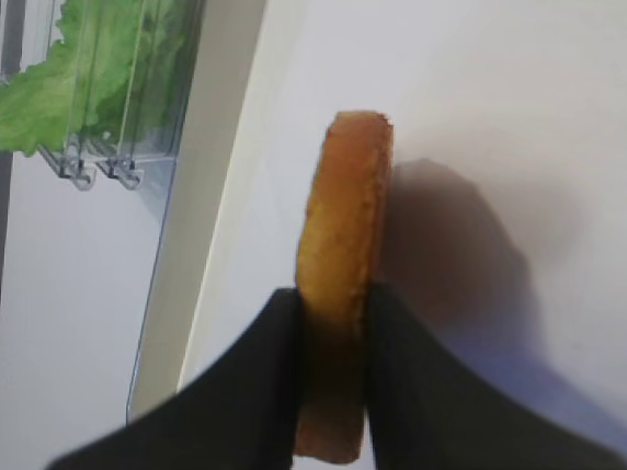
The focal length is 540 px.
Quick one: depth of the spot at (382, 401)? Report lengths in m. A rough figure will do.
0.09
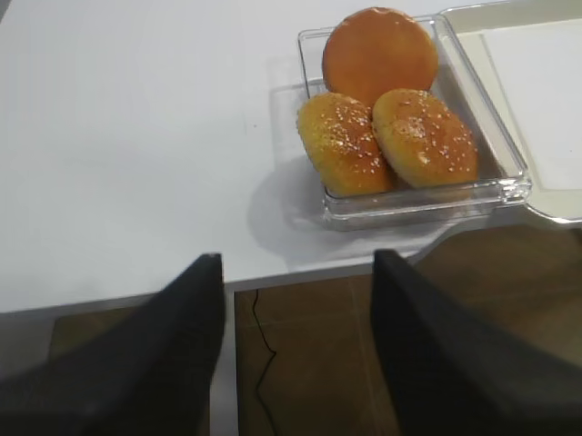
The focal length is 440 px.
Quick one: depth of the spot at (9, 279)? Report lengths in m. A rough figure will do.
0.33
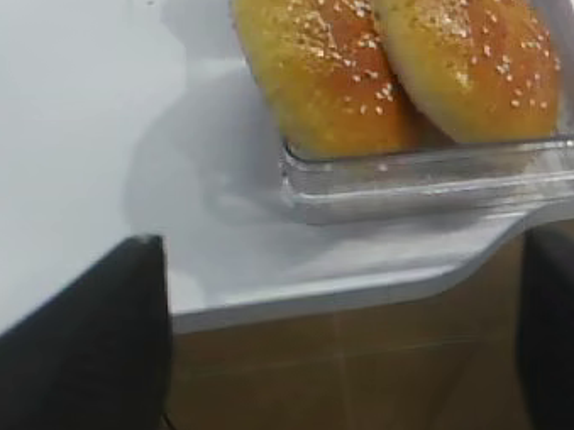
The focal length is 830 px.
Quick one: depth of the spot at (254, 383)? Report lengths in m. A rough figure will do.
1.19
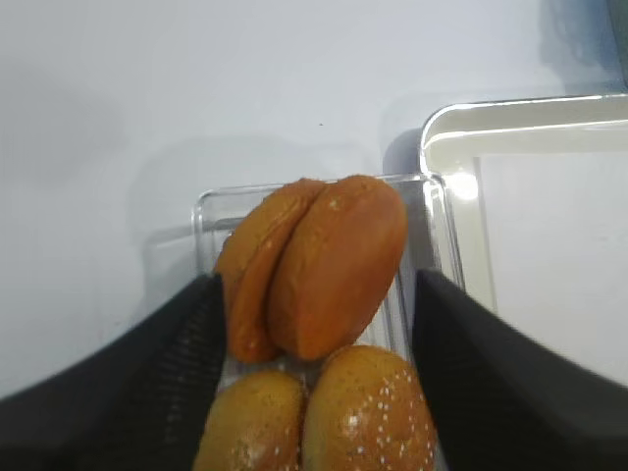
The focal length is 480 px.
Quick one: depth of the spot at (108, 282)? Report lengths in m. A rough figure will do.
0.27
